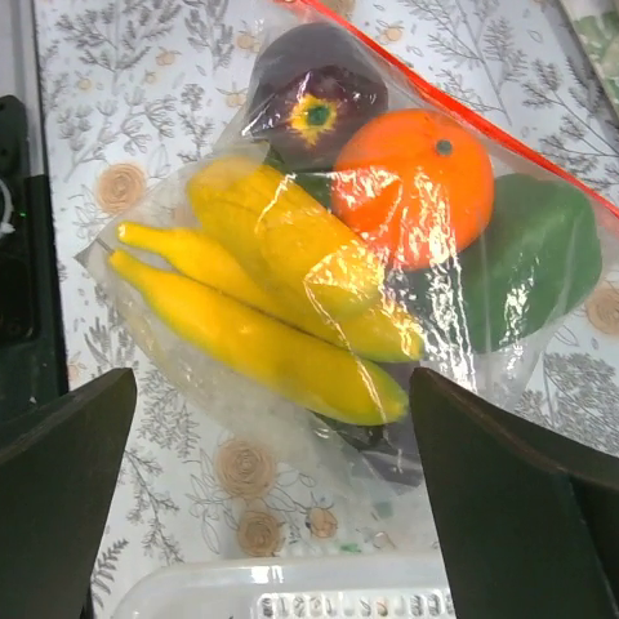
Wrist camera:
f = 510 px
(1) Would a straight approach by the gripper miss the dark red fake fruit at pixel [319, 89] by more than 0.04 m?
Options: Yes | No
Solution: No
(2) Could you work out how the food at pixel [321, 377] must move to reach the bag at pixel [361, 235], in terms of the camera's left/right, up/down and forward/back?
Options: right by 0.016 m, down by 0.063 m, back by 0.014 m | right by 0.016 m, up by 0.063 m, back by 0.014 m
Solution: right by 0.016 m, up by 0.063 m, back by 0.014 m
(3) Would the fingertips end up beyond the dark red fake fruit at pixel [319, 89] if the gripper moved forward exactly 0.4 m?
Options: No | Yes
Solution: Yes
